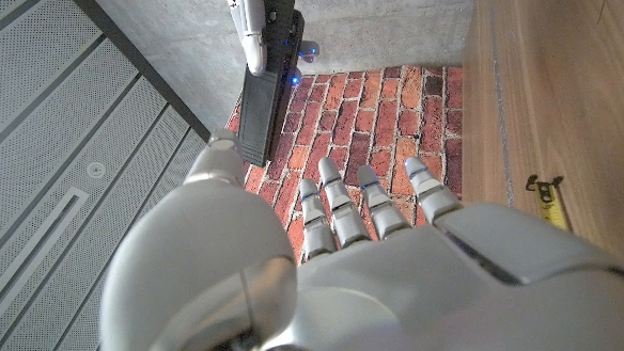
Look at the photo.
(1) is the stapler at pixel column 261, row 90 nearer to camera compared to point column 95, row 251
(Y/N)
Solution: Y
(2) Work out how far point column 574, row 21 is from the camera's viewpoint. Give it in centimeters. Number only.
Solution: 24.0
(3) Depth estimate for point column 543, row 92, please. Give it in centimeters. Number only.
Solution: 27.8
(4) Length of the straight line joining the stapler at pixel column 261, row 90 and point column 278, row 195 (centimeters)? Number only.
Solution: 52.9
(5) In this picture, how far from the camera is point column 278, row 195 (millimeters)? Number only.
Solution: 751
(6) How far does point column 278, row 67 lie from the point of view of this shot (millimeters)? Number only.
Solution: 231
